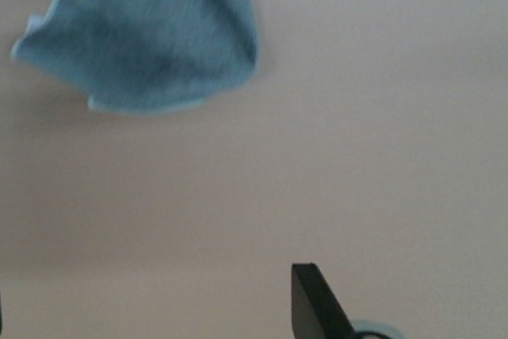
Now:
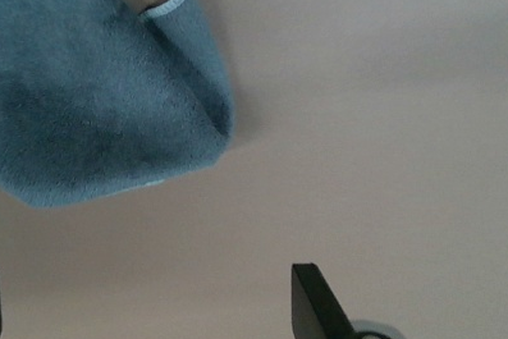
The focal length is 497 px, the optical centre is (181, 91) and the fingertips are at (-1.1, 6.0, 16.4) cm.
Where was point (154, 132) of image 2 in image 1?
[202, 56]
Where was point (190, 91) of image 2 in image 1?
[230, 28]
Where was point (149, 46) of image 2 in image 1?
out of view
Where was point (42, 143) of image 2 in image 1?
[119, 61]
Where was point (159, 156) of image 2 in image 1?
[206, 73]
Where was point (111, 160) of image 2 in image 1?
[170, 75]
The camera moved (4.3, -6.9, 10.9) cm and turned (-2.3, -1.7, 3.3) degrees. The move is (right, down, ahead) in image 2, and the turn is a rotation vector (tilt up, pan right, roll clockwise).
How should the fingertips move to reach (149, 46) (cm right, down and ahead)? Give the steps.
Match in image 1: out of view, so can't triangulate
Estimated depth: about 29.3 cm
Right of the camera = (x - centre x) * depth / focal length = (149 - 181) * 29.3 / 497 = -1.9 cm
Down from the camera = (y - centre y) * depth / focal length = (46 - 91) * 29.3 / 497 = -2.7 cm
Offset = (right, down, depth) - fingertips = (-1.9, -2.7, 29.3) - (-1.1, 6.0, 16.4) = (-0.8, -8.7, 12.9) cm
Between the fingers? no
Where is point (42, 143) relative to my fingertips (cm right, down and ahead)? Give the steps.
Match in image 1: (119, 61)
Lens distortion: small
With the camera's turn undone = (119, 61) rotated by (2.3, 1.7, -3.3) degrees = (132, 44)
Disparity in y = 44 - 143 = -99 px
Pixels from centre = 44 - 91 = -47 px
Depth = (focal length * move down - pixels from centre * move ahead) / disparity = (497 * (-6.9) - (-47) * 10.9) / (-99) = (-3429.3 - (-512.3)) / (-99) = -2917 / (-99) = 29.5 cm
Right of the camera = (x - centre x) * depth / focal length = (42 - 181) * 29.5 / 497 = -8.3 cm
Down from the camera = (y - centre y) * depth / focal length = (143 - 91) * 29.5 / 497 = 3.1 cm
Offset = (right, down, depth) - fingertips = (-8.3, 3.1, 29.5) - (-1.1, 6.0, 16.4) = (-7.2, -2.9, 13.1) cm
Between the fingers? no
